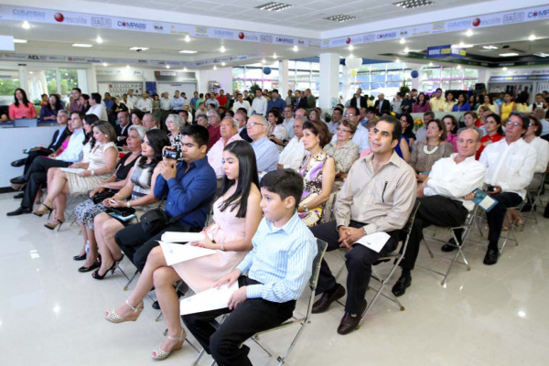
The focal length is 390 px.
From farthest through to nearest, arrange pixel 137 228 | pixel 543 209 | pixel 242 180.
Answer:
pixel 543 209 > pixel 137 228 > pixel 242 180

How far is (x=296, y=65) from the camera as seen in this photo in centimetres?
2306

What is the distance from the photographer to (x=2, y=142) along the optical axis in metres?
6.15

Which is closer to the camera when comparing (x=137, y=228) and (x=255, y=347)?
(x=255, y=347)

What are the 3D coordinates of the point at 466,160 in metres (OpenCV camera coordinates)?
(1.70, -0.20, 3.46)

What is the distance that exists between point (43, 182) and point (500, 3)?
340 inches

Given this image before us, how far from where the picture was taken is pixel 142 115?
22.0ft

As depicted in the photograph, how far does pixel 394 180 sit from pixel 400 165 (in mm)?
122

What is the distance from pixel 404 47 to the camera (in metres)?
12.2

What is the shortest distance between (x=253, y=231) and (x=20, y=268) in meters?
2.58

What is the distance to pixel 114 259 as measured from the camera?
3.33 meters

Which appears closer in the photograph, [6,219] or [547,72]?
[6,219]

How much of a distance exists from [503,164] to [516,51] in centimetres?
1715

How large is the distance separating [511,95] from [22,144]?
39.3 feet

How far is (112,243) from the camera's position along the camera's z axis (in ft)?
10.6

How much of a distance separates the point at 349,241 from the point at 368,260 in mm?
225

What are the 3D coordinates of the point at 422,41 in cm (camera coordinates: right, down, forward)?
(411, -393, 1084)

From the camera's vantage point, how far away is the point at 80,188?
4332 millimetres

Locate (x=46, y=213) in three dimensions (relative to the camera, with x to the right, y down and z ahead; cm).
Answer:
(-287, 39, 490)

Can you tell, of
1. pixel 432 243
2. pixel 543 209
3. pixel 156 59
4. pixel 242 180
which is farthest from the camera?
pixel 156 59

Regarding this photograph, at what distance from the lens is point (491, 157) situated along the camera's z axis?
4145 millimetres

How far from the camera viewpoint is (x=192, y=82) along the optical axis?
20594mm

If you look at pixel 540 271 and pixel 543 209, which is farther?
pixel 543 209
